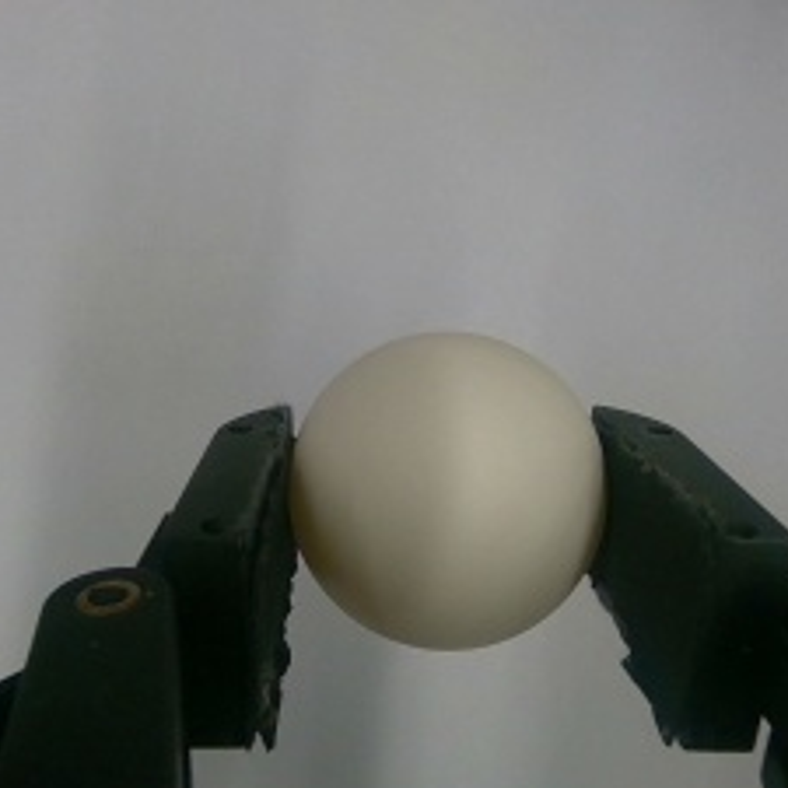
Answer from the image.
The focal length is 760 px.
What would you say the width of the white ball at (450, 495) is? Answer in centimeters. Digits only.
3.4
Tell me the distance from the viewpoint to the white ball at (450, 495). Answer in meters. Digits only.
0.075
